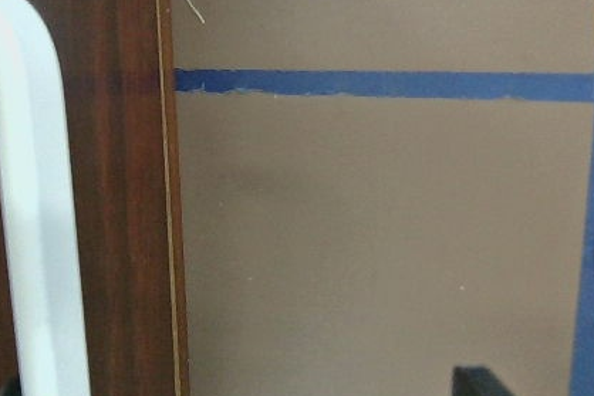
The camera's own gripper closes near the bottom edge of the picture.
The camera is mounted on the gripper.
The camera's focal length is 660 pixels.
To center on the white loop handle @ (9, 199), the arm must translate left.
